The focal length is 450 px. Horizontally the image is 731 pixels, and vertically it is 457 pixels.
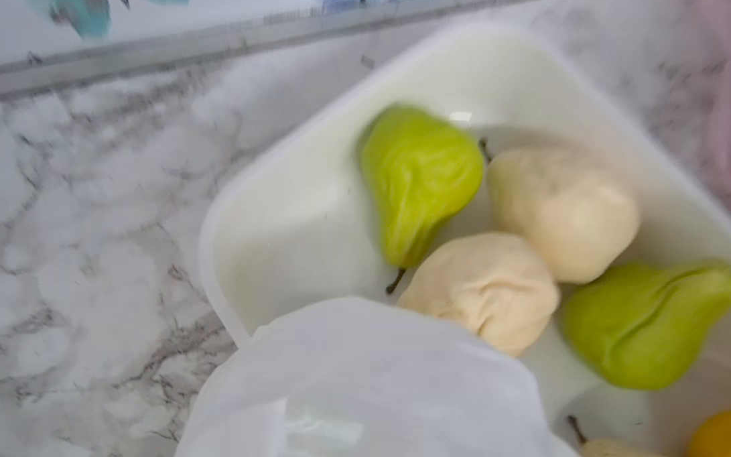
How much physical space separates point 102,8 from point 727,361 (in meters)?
0.47

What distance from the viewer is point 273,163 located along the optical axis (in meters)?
0.25

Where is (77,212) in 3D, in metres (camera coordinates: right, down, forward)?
(-0.205, -0.011, 0.301)

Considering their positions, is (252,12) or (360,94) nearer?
(360,94)

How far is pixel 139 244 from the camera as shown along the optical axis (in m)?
0.30

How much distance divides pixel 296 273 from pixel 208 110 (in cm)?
13.8

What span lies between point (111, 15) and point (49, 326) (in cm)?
22.0

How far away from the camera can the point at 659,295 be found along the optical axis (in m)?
0.26

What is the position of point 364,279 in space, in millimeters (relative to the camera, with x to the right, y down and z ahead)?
(-2, 34, 308)

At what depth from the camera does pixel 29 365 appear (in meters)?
0.26

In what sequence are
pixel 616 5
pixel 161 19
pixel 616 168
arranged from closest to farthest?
pixel 616 168 < pixel 161 19 < pixel 616 5

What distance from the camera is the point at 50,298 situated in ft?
0.91

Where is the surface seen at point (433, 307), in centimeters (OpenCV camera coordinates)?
(3.4, 4.0, 23.7)

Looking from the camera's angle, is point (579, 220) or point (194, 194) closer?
point (579, 220)

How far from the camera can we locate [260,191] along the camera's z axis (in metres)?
0.26

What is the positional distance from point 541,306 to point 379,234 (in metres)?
0.11

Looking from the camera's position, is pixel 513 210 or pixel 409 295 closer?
pixel 409 295

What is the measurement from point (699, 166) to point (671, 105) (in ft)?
0.16

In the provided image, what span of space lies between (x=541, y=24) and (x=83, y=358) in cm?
41.6

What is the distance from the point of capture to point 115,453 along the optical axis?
0.25 meters

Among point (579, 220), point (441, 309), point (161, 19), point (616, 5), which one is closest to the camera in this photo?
point (441, 309)

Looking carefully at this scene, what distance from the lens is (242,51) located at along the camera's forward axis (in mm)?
368

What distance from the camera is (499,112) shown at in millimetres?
318
